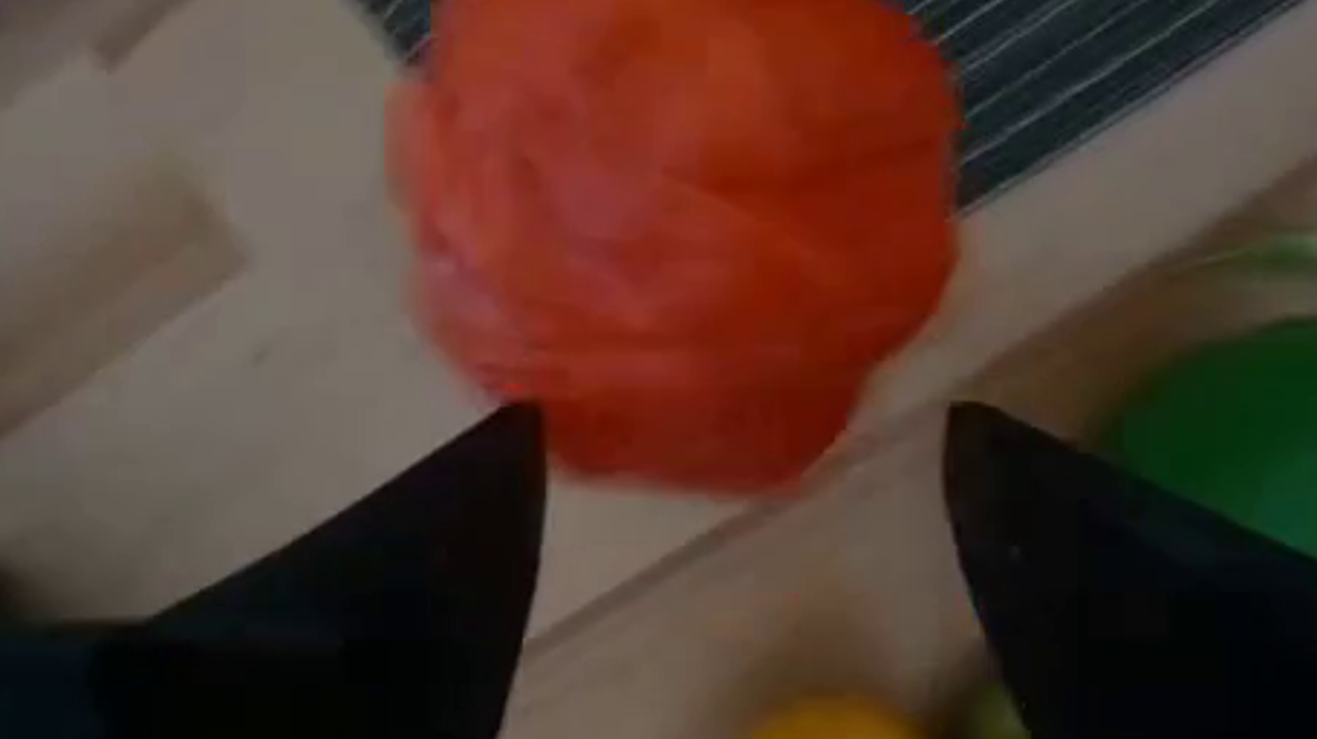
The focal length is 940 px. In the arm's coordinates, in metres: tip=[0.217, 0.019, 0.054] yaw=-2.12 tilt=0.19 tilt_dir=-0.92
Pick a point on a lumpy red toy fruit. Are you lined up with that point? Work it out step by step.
Lumpy red toy fruit: pixel (677, 180)
Spot straight below the gripper: (749, 440)
Offset right in the picture ≈ -0.010 m
Offset up in the picture ≈ 0.031 m
Picture right, in the arm's axes = (cos(yaw), sin(yaw)) = (cos(-2.12), sin(-2.12)) = (-0.522, -0.853)
Picture up, in the arm's axes = (-sin(yaw), cos(yaw)) = (0.853, -0.522)
Move = offset right × picture right + offset up × picture up = -0.010 × (-0.522, -0.853) + 0.031 × (0.853, -0.522) = (0.032, -0.008) m
New position = tip + move = (0.217, 0.019) + (0.032, -0.008) = (0.249, 0.011) m
Distance to move = √(0.032² + (-0.008)²) = 0.033 m
Lined up (within 0.02 m)? 0.033 ≥ 0.02, so no
